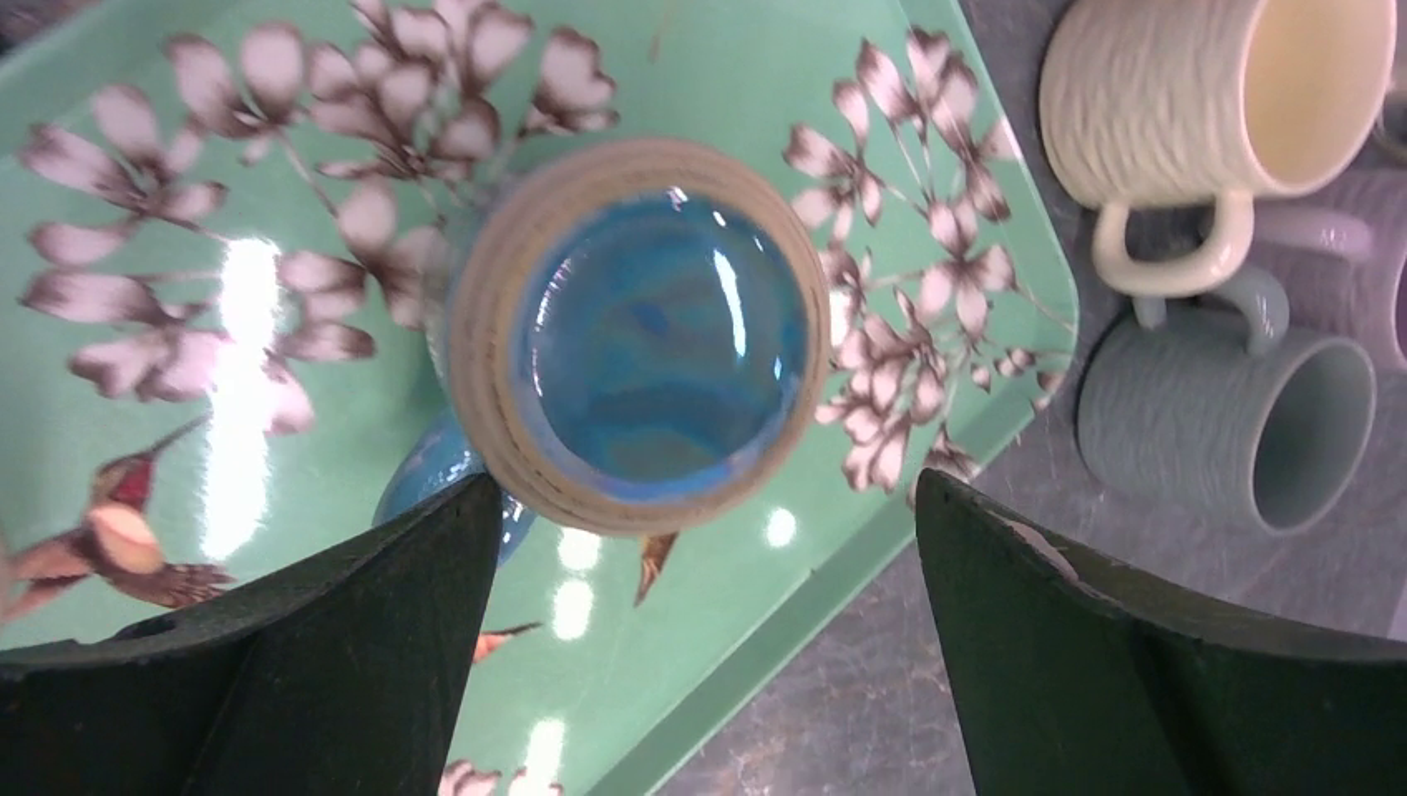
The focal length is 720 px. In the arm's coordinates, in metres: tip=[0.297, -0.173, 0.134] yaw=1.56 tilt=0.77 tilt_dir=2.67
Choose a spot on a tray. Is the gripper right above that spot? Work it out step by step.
Tray: at (221, 393)
Where the gripper would land: (695, 482)
Error right in the picture ≈ -0.107 m
Error up in the picture ≈ 0.009 m
Picture right, in the arm's axes = (cos(yaw), sin(yaw)) = (cos(1.56), sin(1.56)) = (0.011, 1.000)
Picture up, in the arm's axes = (-sin(yaw), cos(yaw)) = (-1.000, 0.011)
Move = error right × picture right + error up × picture up = -0.107 × (0.011, 1.000) + 0.009 × (-1.000, 0.011) = (-0.010, -0.107) m
Target = tip + move = (0.297, -0.173) + (-0.010, -0.107) = (0.287, -0.280) m
Distance to move = √((-0.010)² + (-0.107)²) = 0.107 m
Lined up (within 0.02 m)? 0.107 ≥ 0.02, so no
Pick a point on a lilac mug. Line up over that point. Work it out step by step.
Lilac mug: at (1331, 232)
Where the gripper would land: (695, 482)
Error right in the picture ≈ 0.312 m
Error up in the picture ≈ 0.053 m
Picture right, in the arm's axes = (cos(yaw), sin(yaw)) = (cos(1.56), sin(1.56)) = (0.011, 1.000)
Picture up, in the arm's axes = (-sin(yaw), cos(yaw)) = (-1.000, 0.011)
Move = error right × picture right + error up × picture up = 0.312 × (0.011, 1.000) + 0.053 × (-1.000, 0.011) = (-0.050, 0.313) m
Target = tip + move = (0.297, -0.173) + (-0.050, 0.313) = (0.247, 0.140) m
Distance to move = √((-0.050)² + 0.313²) = 0.317 m
Lined up before the move (within 0.02 m)? 0.317 ≥ 0.02, so no
